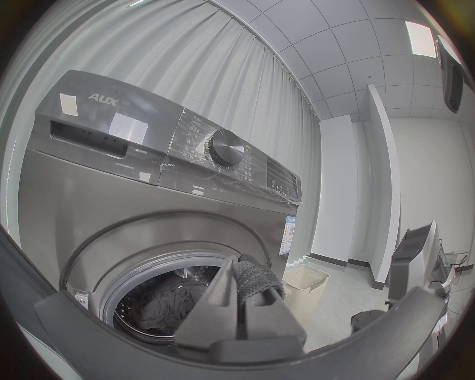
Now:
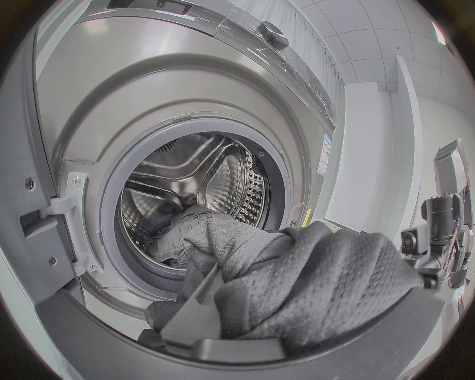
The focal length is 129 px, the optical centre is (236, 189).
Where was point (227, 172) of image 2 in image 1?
hidden
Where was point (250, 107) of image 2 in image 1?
[203, 237]
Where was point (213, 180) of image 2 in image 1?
hidden
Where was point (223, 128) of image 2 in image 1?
[179, 266]
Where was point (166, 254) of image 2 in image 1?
[150, 324]
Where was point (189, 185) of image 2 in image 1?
hidden
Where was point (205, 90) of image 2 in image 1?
[159, 238]
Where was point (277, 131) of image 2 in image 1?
[232, 244]
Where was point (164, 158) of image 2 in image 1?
hidden
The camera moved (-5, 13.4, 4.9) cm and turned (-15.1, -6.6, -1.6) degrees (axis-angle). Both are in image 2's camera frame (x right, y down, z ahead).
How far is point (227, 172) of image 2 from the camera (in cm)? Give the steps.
Same point in image 1: hidden, so can't triangulate
Depth by eye ≈ 50.8 cm
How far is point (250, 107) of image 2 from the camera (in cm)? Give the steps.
Same point in image 1: (203, 237)
Lens distortion: too large to triangulate
Depth by eye ≈ 15.9 cm
